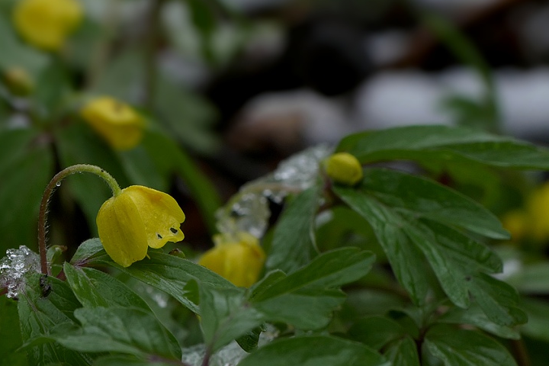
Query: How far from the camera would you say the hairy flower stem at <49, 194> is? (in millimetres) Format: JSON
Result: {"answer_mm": 150}
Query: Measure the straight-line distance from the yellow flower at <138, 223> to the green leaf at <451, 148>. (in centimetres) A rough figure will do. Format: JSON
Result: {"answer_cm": 6}
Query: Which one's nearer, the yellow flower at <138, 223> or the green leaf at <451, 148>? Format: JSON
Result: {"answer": "yellow flower"}
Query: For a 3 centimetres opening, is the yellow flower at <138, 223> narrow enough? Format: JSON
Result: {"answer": true}
